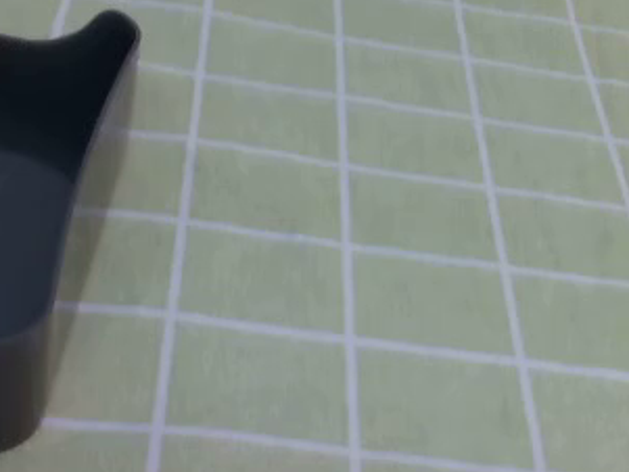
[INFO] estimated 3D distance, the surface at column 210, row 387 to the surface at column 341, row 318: 2.0in.
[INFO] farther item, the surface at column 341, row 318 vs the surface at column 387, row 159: The surface at column 387, row 159.
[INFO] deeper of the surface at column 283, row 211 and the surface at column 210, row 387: The surface at column 283, row 211.
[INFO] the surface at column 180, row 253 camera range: 14.9in.
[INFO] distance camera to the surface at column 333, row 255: 15.4in.
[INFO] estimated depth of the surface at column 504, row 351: 14.8in.
